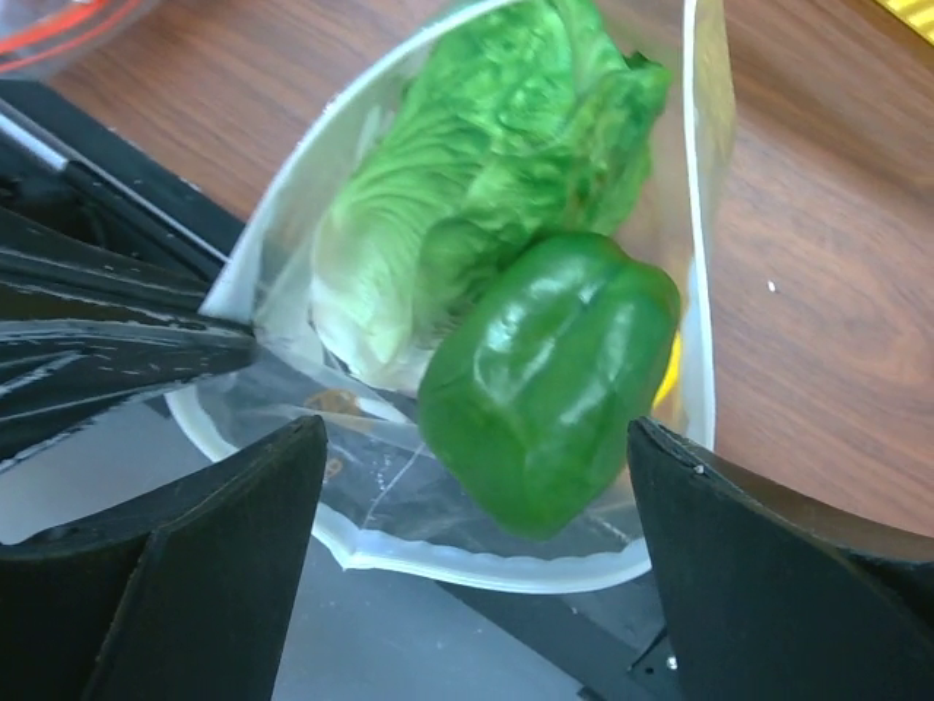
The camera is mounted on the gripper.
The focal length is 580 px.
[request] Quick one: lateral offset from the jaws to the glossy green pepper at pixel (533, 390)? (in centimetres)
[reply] right by 1.7 centimetres
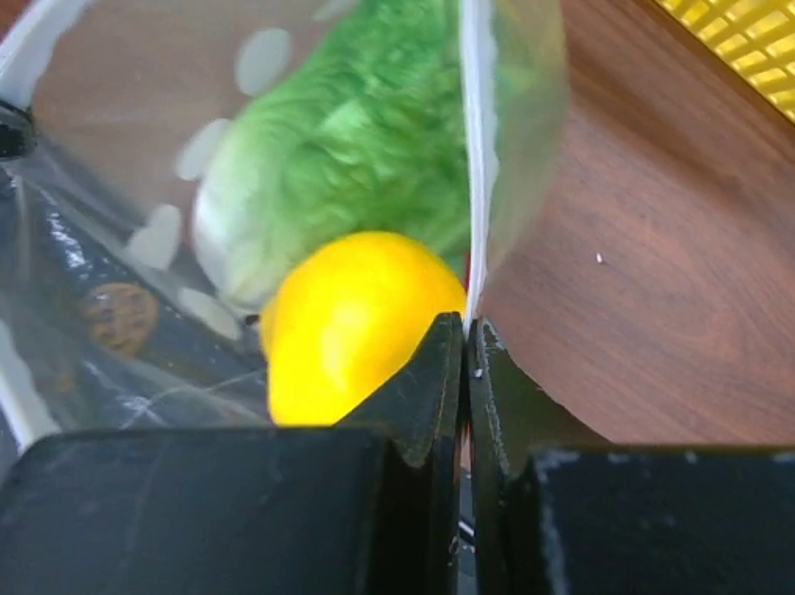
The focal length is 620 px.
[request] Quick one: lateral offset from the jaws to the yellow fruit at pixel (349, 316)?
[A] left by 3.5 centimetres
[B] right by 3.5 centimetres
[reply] [A]
